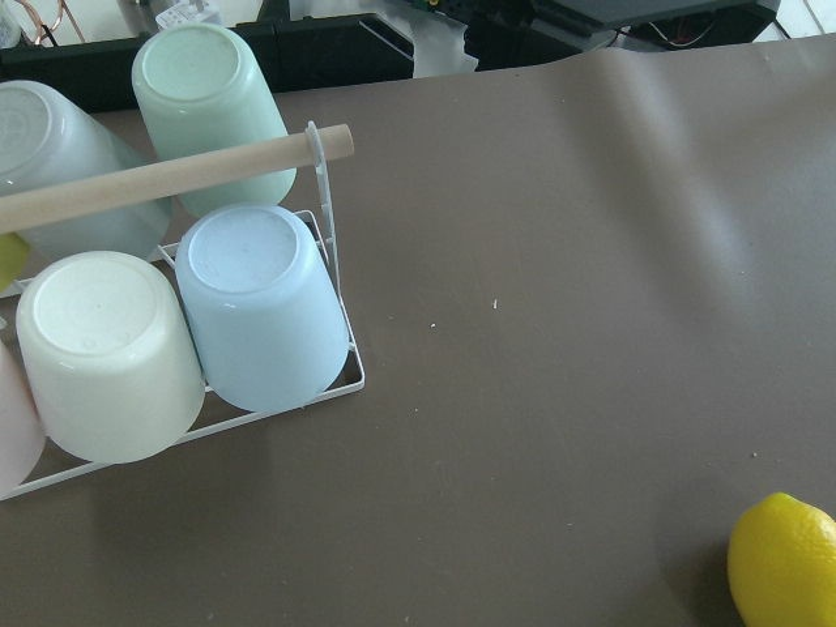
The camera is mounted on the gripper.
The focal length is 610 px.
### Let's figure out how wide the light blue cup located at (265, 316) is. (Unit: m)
0.062 metres.

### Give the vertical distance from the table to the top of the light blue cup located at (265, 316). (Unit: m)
0.160 metres.

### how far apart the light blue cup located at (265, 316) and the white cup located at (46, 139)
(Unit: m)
0.123 metres.

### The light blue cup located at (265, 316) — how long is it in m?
0.100 metres.

